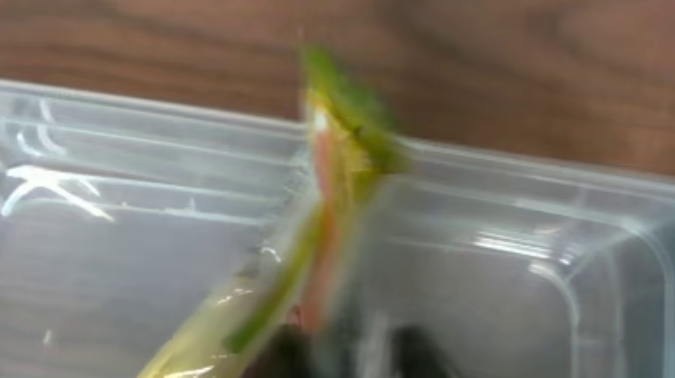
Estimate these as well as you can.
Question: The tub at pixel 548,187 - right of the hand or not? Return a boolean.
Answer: True

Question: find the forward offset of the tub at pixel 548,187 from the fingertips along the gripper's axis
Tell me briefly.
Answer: 17.4 centimeters.

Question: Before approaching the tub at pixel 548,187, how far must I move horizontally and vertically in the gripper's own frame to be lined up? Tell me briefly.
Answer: Shift 10.1 centimeters to the right and 6.6 centimeters down.

